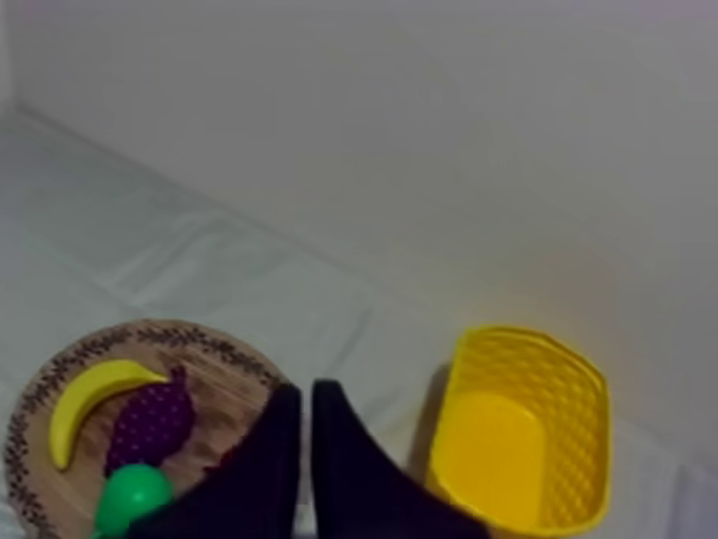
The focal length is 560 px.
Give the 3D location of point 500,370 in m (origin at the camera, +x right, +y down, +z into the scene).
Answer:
(0.157, 0.111, 0.598)

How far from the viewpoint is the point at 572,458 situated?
0.53 meters

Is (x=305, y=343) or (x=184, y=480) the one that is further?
(x=305, y=343)

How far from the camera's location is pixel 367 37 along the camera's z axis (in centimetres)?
53.3

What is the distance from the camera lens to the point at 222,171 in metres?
0.71

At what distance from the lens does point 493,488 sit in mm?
537

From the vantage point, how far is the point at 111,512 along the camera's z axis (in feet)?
1.30

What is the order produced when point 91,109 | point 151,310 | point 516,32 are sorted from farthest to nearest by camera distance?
1. point 91,109
2. point 151,310
3. point 516,32

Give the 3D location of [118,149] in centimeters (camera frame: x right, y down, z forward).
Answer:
(-36.4, -18.3, 77.7)

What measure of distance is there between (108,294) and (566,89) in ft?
1.77

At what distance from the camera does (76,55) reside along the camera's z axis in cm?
70.9

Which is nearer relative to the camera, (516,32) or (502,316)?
(516,32)

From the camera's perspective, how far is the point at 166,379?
540mm

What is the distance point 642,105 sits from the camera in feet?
1.46

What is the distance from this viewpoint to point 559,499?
0.51 meters

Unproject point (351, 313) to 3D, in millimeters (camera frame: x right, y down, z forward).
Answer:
(-9, 52, 663)

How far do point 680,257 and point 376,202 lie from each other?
1.127 ft

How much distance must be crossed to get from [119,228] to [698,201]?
2.216 feet

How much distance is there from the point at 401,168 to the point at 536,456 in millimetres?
352

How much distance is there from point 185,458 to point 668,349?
530mm

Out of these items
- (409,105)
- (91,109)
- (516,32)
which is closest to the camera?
(516,32)

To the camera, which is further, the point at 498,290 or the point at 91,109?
the point at 91,109

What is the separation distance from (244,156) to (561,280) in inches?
16.08
